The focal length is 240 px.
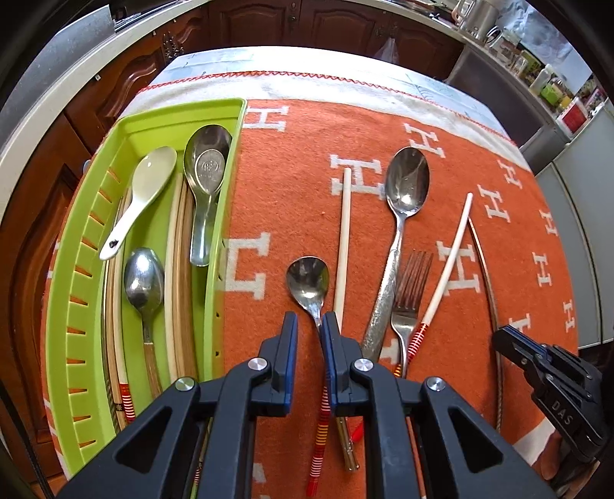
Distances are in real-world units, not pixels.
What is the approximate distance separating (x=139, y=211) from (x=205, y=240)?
6.5 cm

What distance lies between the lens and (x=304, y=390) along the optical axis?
12.4cm

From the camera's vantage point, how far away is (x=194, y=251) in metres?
0.106

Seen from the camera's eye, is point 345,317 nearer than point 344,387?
No

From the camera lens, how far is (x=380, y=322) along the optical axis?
0.460ft

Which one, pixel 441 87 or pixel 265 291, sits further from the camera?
pixel 441 87

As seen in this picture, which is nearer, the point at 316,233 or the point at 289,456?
the point at 289,456

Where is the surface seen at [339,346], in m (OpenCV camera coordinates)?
(0.014, 0.035, 0.090)

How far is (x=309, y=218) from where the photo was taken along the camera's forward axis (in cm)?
16.2

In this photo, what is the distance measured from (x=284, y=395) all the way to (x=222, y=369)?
0.063 m

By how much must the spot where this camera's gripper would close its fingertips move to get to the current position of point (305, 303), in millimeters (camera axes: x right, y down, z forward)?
(0, -9, 7)

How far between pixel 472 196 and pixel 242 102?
0.228m

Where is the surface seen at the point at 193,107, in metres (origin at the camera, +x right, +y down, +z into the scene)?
(-0.085, -0.117, 0.138)

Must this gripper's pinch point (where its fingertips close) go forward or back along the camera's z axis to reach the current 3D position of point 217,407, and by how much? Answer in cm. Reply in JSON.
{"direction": "back", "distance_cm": 7.3}

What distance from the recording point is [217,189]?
151 mm

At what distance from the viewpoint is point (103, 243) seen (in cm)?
12.9

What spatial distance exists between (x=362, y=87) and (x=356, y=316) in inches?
11.06

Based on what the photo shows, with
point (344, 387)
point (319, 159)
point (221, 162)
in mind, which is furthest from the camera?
point (319, 159)

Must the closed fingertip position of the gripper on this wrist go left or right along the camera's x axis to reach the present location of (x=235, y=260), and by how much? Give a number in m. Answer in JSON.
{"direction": "left", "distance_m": 0.044}

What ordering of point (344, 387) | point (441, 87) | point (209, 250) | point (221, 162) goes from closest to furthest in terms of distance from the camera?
point (344, 387) → point (209, 250) → point (221, 162) → point (441, 87)

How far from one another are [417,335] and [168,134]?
246 mm

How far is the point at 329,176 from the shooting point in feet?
0.583

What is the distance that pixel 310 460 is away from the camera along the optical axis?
0.107 meters

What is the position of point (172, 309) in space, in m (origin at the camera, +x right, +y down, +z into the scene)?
(-0.079, 0.029, 0.122)

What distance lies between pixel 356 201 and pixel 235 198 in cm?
8.9

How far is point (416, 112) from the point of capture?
9.31 inches

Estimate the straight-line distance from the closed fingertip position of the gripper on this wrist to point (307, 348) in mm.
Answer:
17
